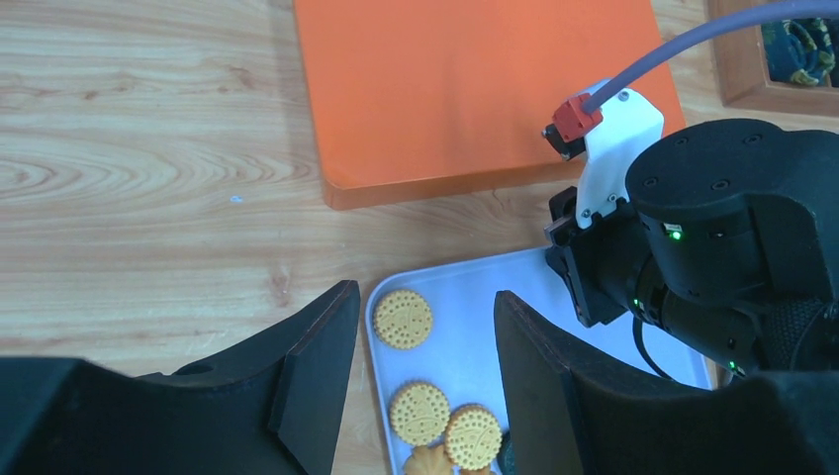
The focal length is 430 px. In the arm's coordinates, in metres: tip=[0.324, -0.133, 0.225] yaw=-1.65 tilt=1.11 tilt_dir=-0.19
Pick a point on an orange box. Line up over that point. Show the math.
Orange box: pixel (441, 76)
Where the gripper would land: (369, 320)
Error right in the picture: about 0.039 m
Error up in the picture: about 0.182 m
Picture right, in the arm's axes = (cos(yaw), sin(yaw)) = (cos(-1.65), sin(-1.65)) = (-0.079, -0.997)
Picture up, in the arm's axes = (-sin(yaw), cos(yaw)) = (0.997, -0.079)
Move = error right * picture right + error up * picture up = 0.039 * (-0.079, -0.997) + 0.182 * (0.997, -0.079) = (0.178, -0.053) m
Target = tip + move = (0.324, -0.133) + (0.178, -0.053) = (0.502, -0.186) m
Distance to move = sqrt(0.178^2 + (-0.053)^2) = 0.186 m
Already lined up (within 0.02 m)? 0.186 >= 0.02, so no
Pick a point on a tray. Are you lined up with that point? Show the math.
Tray: pixel (452, 361)
Where the gripper would land: (369, 320)
Error right in the picture: about 0.072 m
Error up in the picture: about -0.032 m
Picture right, in the arm's axes = (cos(yaw), sin(yaw)) = (cos(-1.65), sin(-1.65)) = (-0.079, -0.997)
Picture up, in the arm's axes = (-sin(yaw), cos(yaw)) = (0.997, -0.079)
Move = error right * picture right + error up * picture up = 0.072 * (-0.079, -0.997) + (-0.032) * (0.997, -0.079) = (-0.038, -0.069) m
Target = tip + move = (0.324, -0.133) + (-0.038, -0.069) = (0.286, -0.202) m
Distance to move = sqrt((-0.038)^2 + (-0.069)^2) = 0.079 m
Lined up (within 0.02 m)? 0.079 >= 0.02, so no
